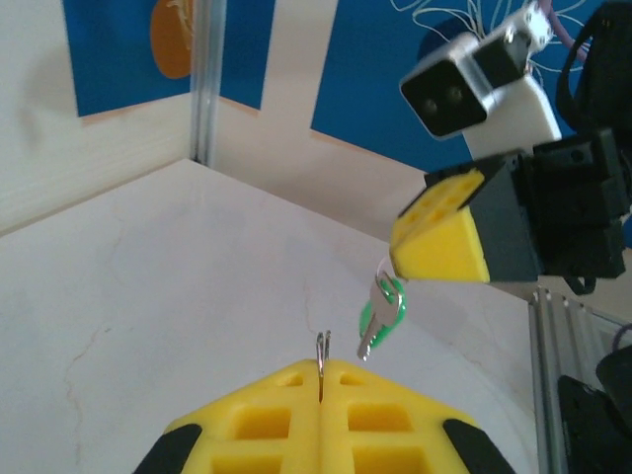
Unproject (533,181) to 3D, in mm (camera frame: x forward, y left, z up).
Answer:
(195, -110, 28)

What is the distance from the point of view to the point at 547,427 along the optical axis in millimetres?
451

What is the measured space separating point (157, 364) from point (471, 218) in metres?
0.366

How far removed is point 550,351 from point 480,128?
47.2 cm

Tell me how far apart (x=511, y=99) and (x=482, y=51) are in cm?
3.1

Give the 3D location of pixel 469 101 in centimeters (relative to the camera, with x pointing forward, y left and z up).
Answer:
(19.8, -7.9, 6.9)

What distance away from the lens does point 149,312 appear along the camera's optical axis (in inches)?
18.19

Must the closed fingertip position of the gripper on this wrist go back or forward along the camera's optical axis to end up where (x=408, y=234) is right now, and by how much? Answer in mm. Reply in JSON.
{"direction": "forward", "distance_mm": 90}

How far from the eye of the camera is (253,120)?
0.781 m

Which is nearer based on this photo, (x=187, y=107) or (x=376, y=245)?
(x=376, y=245)

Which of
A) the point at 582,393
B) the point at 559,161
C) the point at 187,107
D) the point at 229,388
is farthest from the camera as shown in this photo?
the point at 187,107

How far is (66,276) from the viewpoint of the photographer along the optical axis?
18.89 inches

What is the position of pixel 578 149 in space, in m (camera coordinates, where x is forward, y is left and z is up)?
(0.179, -0.122, 0.040)

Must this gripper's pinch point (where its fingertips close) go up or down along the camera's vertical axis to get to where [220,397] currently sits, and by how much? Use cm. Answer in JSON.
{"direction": "down", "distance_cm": 12.9}

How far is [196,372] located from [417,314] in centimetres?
31.3

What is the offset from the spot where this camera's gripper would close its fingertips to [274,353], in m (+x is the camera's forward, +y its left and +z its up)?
(0.359, 0.051, -0.101)

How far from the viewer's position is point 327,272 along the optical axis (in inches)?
23.50

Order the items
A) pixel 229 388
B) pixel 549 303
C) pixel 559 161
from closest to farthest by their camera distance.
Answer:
pixel 559 161
pixel 229 388
pixel 549 303

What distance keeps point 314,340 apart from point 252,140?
1.561 ft

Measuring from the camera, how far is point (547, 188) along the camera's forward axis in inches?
7.58

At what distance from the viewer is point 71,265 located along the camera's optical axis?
0.497 meters

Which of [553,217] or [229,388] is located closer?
[553,217]

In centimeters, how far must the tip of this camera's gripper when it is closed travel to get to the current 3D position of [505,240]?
12.2

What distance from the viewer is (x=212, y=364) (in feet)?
1.388

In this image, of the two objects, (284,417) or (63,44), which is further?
(63,44)

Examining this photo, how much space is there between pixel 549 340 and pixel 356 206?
0.394 m

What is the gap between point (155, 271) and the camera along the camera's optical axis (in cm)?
52.2
